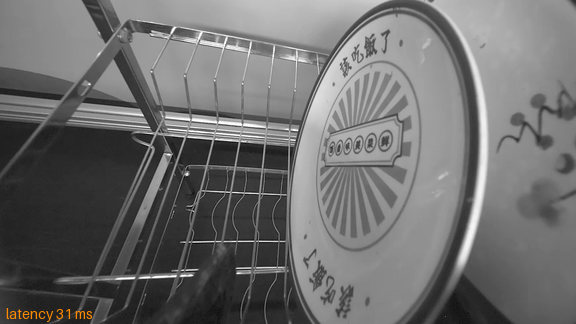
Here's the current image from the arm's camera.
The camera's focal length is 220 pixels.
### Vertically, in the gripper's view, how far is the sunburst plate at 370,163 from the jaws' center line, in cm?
1.8 cm up

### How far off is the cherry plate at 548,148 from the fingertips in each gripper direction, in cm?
6.7 cm right; 5.4 cm up; 0.7 cm back

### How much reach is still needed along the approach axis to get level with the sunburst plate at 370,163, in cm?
3.9 cm

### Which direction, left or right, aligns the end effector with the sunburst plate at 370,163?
right

